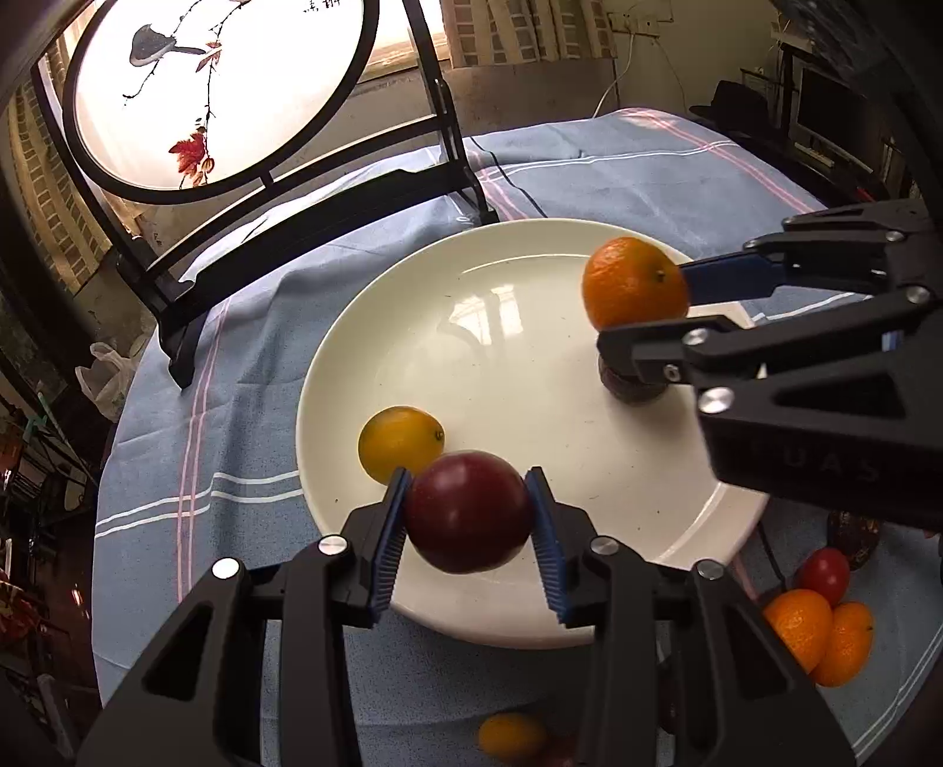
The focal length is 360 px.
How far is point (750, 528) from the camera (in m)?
0.100
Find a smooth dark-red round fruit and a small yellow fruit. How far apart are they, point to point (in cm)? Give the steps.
Smooth dark-red round fruit: at (466, 510), depth ~ 9.0 cm
Small yellow fruit: at (401, 435), depth ~ 15.4 cm
Offset in the image plane ~ 3.0 cm
Depth offset = 15.4 - 9.0 = 6.4 cm
Straight-line distance = sqrt(offset in the image plane**2 + depth offset**2) = sqrt(3.0**2 + 6.4**2) = 7.1 cm
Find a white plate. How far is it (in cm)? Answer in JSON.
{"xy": [476, 331], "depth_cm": 22.6}
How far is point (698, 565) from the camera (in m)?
0.064
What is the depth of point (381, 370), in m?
0.218
